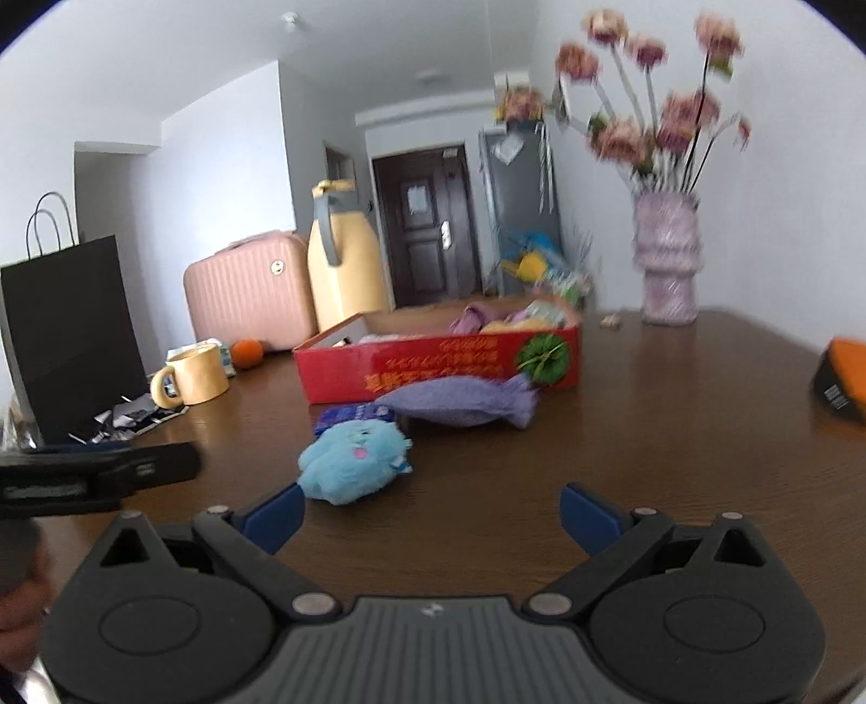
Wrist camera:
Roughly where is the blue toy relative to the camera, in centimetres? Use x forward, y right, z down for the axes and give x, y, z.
(27.9, -5.8, 4.9)
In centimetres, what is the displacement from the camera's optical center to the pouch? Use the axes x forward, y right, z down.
(34.2, 2.3, 1.3)
